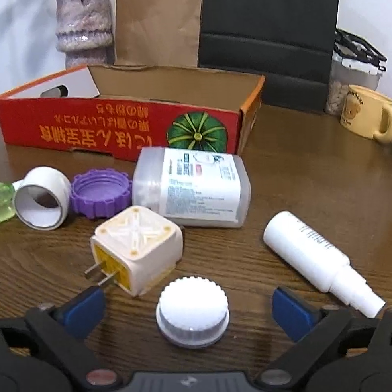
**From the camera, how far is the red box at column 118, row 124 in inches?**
11 inches

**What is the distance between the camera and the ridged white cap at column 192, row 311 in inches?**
6 inches

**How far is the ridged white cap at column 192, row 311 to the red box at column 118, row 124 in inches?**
8 inches

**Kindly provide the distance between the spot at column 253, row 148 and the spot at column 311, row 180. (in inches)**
3 inches

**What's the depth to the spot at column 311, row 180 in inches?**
12 inches

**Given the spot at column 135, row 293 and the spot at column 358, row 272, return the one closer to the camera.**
the spot at column 135, row 293

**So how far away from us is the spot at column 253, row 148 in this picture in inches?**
14 inches

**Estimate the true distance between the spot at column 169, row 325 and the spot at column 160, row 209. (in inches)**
3 inches

